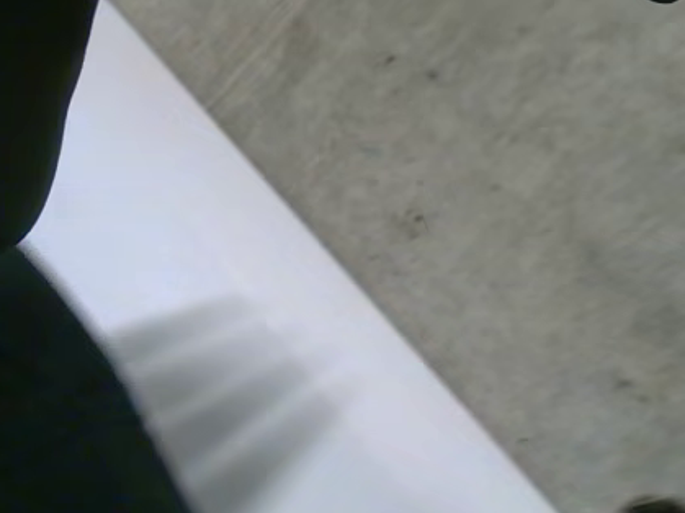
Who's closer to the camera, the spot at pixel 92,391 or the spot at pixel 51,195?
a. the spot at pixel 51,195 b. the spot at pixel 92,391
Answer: b
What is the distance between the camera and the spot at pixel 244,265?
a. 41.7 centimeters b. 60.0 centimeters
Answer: a
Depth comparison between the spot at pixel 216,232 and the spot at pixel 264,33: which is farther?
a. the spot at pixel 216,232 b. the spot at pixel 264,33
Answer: b
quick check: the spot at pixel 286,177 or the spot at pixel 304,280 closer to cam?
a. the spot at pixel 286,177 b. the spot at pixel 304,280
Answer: b
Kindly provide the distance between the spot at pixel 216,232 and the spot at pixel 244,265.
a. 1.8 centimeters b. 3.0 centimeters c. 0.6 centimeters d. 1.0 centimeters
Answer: b
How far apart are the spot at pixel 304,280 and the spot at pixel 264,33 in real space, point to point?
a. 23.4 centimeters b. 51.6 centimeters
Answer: a
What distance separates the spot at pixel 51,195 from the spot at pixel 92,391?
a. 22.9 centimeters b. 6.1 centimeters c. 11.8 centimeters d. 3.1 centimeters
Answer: c
